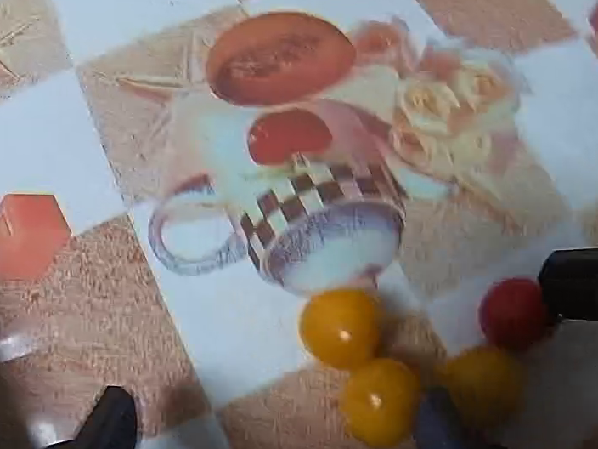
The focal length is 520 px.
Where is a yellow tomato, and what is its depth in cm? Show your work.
Position in the image: (338, 324)
Endpoints: (299, 326), (379, 330)
Apparent size = √((379 − 299)² + (330 − 326)²) = 80 px
Actual size ≈ 2.0 cm
Distance from the camera = focal length × actual size ÷ apparent size = 520 × 2.0 ÷ 80 = 13.0 cm
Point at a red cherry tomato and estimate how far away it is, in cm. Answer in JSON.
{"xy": [513, 316], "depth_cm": 13.4}
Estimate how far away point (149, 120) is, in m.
0.163
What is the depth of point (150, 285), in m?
0.146
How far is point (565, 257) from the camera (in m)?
0.118
